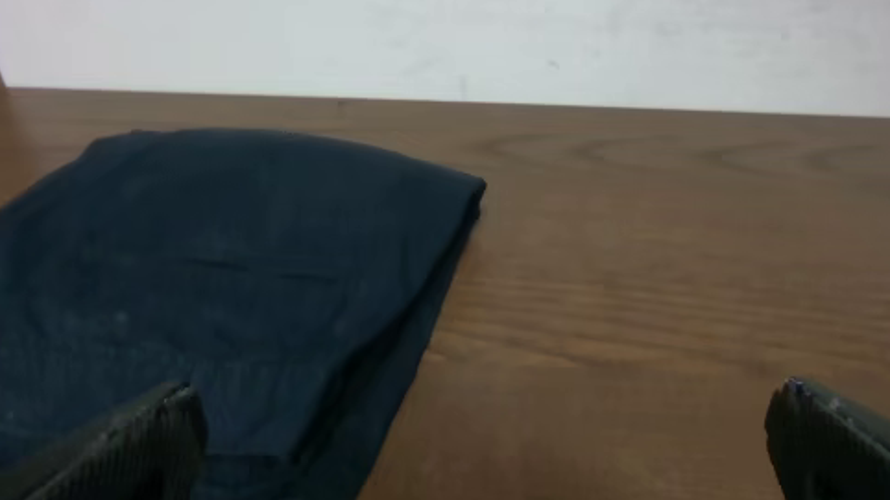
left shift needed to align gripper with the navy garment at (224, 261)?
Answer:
yep
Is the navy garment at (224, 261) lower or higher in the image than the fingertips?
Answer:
In the image, the navy garment at (224, 261) appears higher than the fingertips.
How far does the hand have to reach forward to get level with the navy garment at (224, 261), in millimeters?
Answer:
It's 199 millimeters.
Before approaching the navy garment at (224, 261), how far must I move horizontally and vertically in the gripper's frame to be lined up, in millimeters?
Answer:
It's 141 millimeters to the left and 97 millimeters down.
